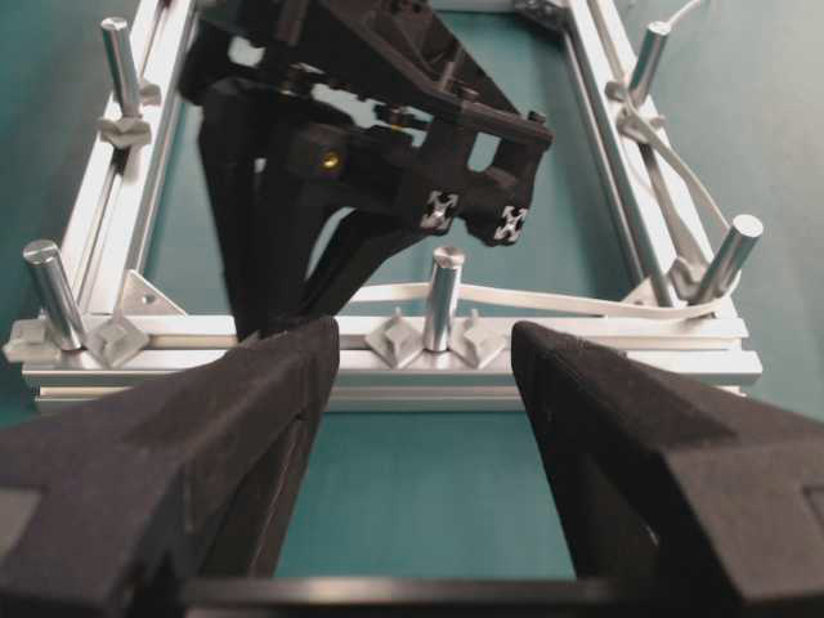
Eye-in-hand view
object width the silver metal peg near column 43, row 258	12 millimeters
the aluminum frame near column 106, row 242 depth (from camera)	384 millimeters
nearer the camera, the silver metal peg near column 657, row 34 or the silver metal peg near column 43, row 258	the silver metal peg near column 43, row 258
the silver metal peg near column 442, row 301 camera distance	321 millimeters
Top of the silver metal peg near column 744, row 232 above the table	81 millimeters
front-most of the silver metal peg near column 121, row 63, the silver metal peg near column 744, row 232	the silver metal peg near column 744, row 232
